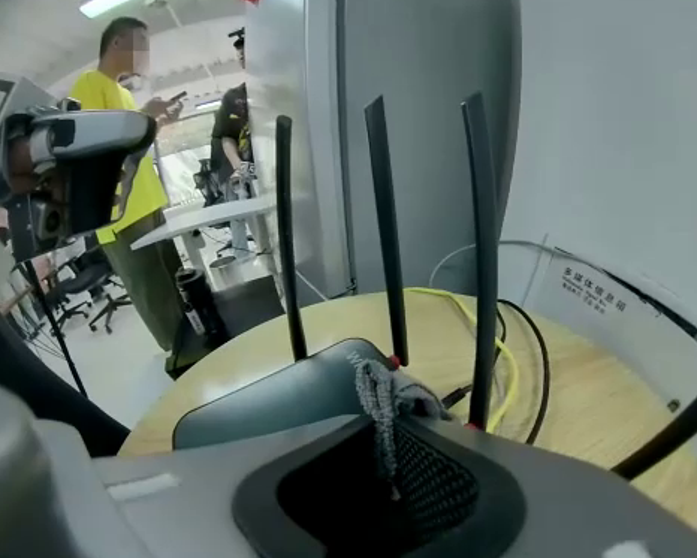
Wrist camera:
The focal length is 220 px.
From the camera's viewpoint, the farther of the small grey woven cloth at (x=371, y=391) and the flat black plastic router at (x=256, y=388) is the flat black plastic router.
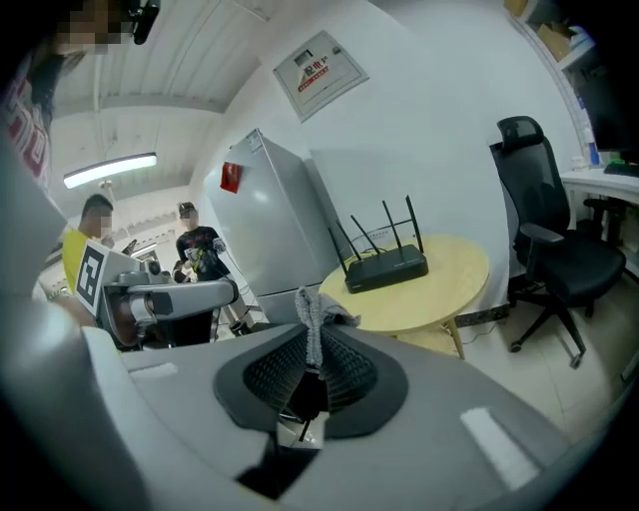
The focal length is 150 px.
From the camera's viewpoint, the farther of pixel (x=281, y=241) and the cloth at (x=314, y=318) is pixel (x=281, y=241).
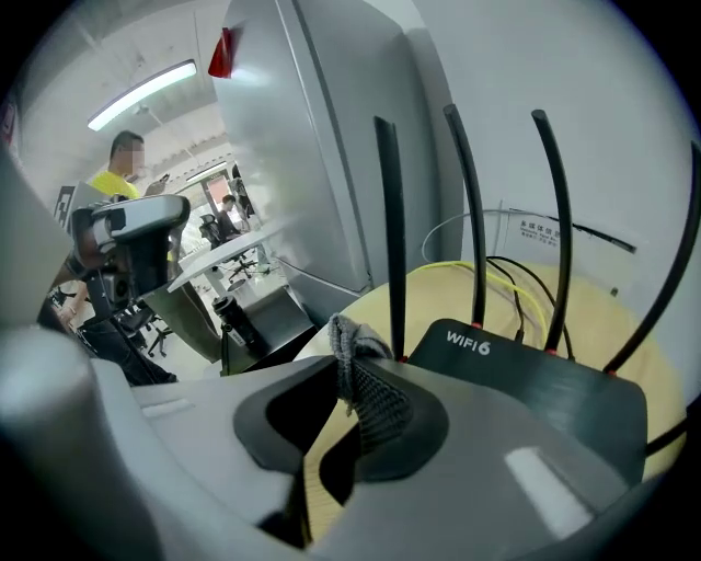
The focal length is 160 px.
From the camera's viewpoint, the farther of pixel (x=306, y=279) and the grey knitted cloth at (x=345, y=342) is pixel (x=306, y=279).
